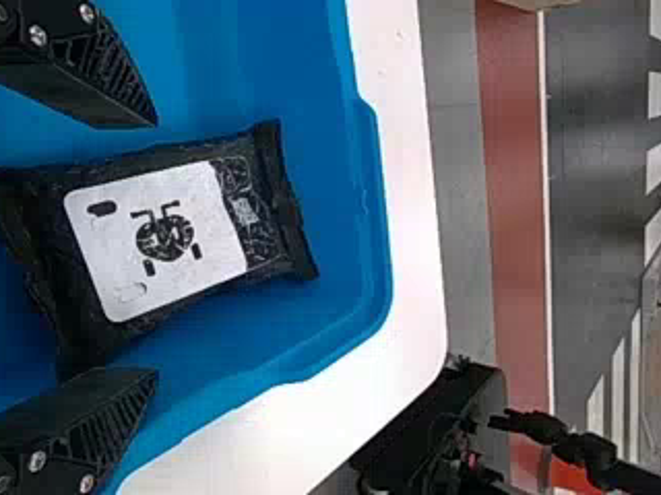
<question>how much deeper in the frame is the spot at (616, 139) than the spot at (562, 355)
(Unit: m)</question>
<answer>0.89 m.</answer>
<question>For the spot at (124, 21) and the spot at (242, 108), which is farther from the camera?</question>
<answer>The spot at (242, 108).</answer>
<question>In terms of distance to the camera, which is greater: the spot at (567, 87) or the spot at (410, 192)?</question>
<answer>The spot at (567, 87).</answer>
